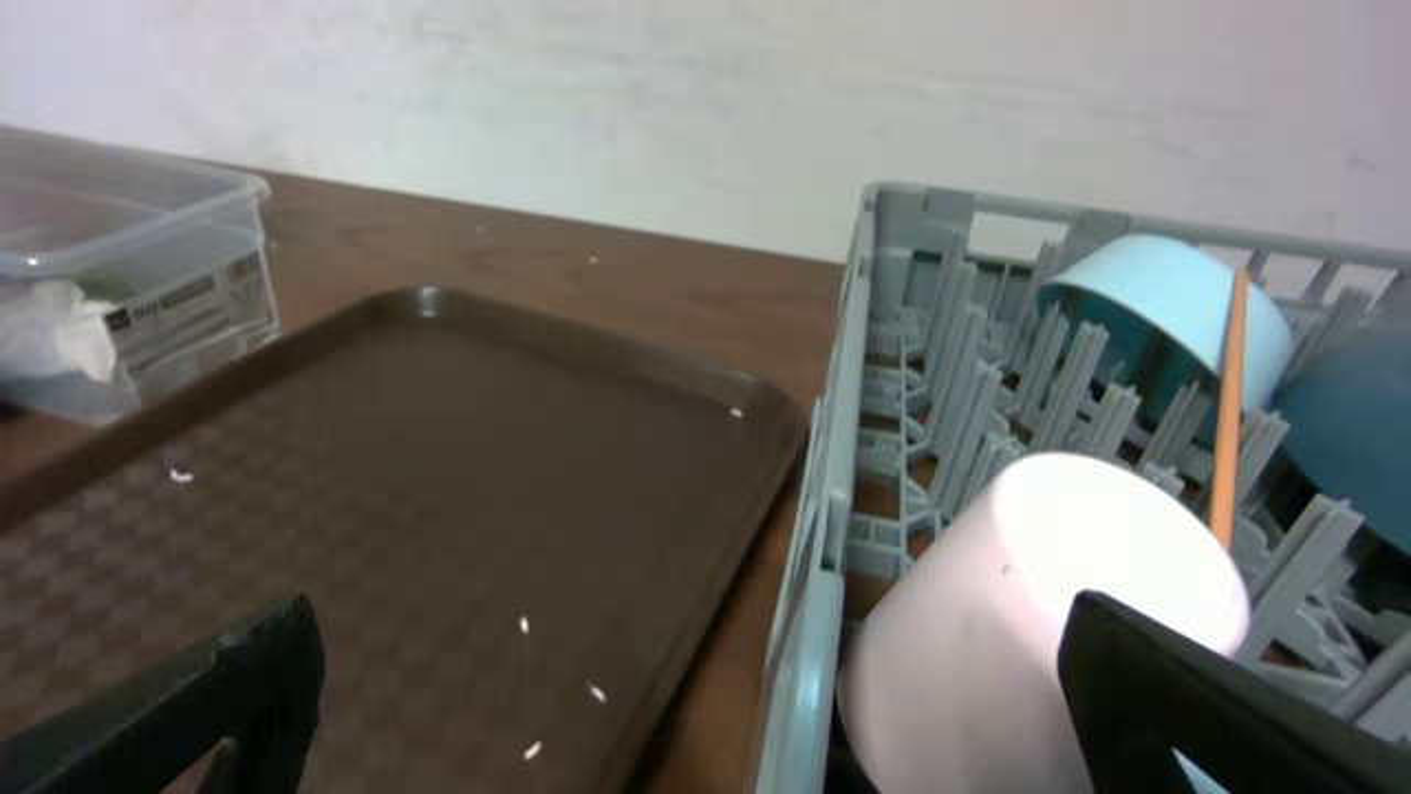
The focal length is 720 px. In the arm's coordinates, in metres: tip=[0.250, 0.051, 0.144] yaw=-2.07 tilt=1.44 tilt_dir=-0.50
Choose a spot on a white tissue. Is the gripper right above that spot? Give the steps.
White tissue: pixel (56, 340)
Where the gripper would land: below the image
Gap right in the image ≈ -0.300 m
Gap up in the image ≈ 0.228 m
Image right, in the arm's axes = (cos(yaw), sin(yaw)) = (cos(-2.07), sin(-2.07)) = (-0.479, -0.878)
Image up, in the arm's axes = (-sin(yaw), cos(yaw)) = (0.878, -0.479)
Move = gap right × image right + gap up × image up = -0.300 × (-0.479, -0.878) + 0.228 × (0.878, -0.479) = (0.344, 0.154) m
New position = tip + move = (0.250, 0.051) + (0.344, 0.154) = (0.594, 0.205) m
Length of the move = √(0.344² + 0.154²) = 0.377 m
Lined up (within 0.02 m)? 0.377 ≥ 0.02, so no
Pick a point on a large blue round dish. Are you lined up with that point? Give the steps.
Large blue round dish: pixel (1345, 400)
Where the gripper would land: below the image
Gap right in the image ≈ 0.276 m
Gap up in the image ≈ 0.195 m
Image right, in the arm's axes = (cos(yaw), sin(yaw)) = (cos(-2.07), sin(-2.07)) = (-0.479, -0.878)
Image up, in the arm's axes = (-sin(yaw), cos(yaw)) = (0.878, -0.479)
Move = gap right × image right + gap up × image up = 0.276 × (-0.479, -0.878) + 0.195 × (0.878, -0.479) = (0.039, -0.336) m
New position = tip + move = (0.250, 0.051) + (0.039, -0.336) = (0.289, -0.285) m
Length of the move = √(0.039² + (-0.336)²) = 0.338 m
Lined up (within 0.02 m)? 0.338 ≥ 0.02, so no
